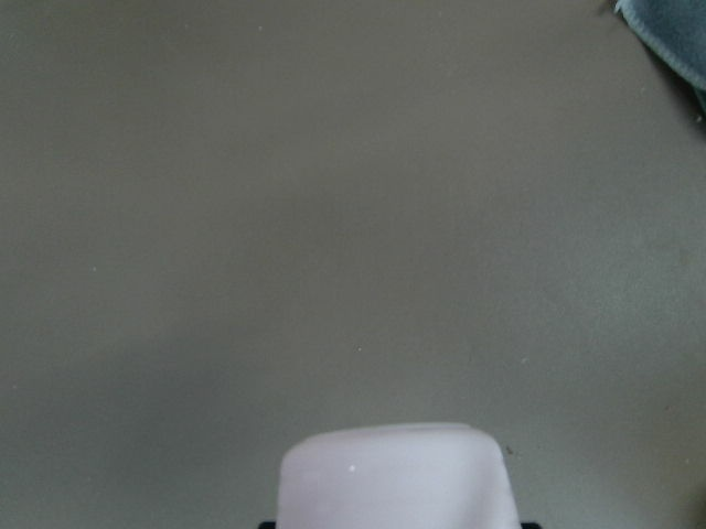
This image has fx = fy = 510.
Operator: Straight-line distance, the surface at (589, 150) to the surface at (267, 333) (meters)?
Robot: 0.209 meters.
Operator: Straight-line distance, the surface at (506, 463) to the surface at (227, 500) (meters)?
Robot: 0.155 meters.
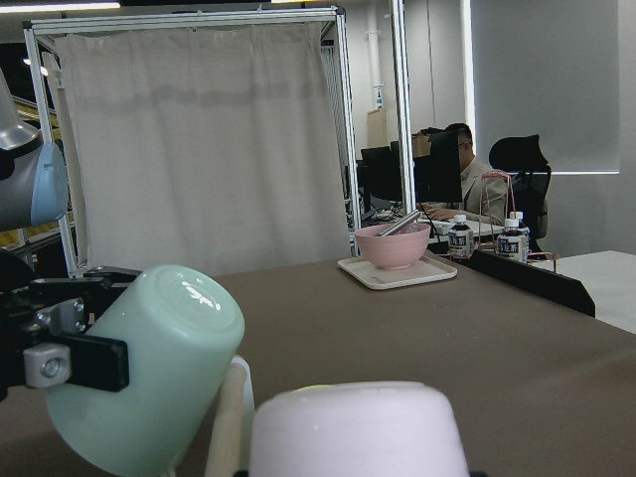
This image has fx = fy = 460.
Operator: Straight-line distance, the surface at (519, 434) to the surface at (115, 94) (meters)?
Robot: 1.794 meters.
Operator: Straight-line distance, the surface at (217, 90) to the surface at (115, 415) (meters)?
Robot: 1.792 meters.
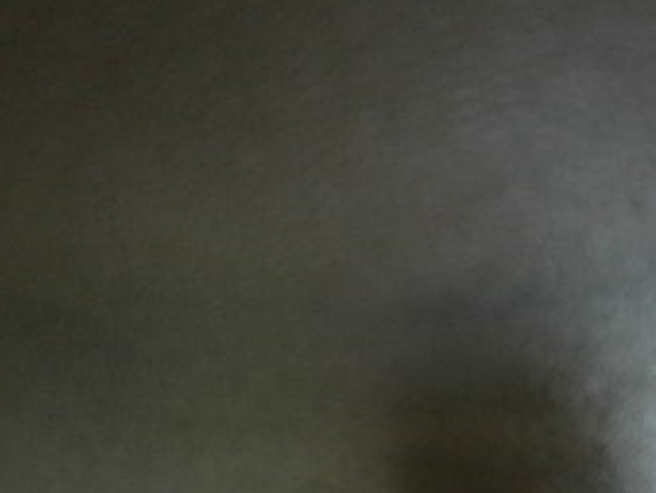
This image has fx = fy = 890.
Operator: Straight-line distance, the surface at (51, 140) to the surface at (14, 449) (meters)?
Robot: 0.042 meters.
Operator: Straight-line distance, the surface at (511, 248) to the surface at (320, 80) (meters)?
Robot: 0.017 meters.
